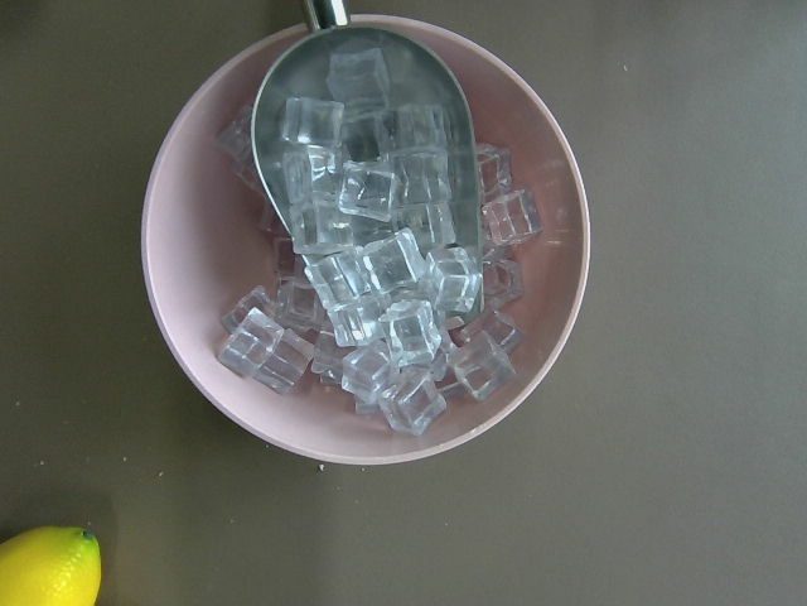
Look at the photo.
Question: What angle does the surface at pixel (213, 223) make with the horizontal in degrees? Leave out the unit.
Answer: 70

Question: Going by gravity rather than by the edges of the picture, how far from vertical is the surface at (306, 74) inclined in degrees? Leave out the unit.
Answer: 38

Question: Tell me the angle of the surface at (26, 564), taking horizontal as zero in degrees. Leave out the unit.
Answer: 40

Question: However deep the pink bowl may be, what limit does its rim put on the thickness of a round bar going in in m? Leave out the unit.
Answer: 0.193

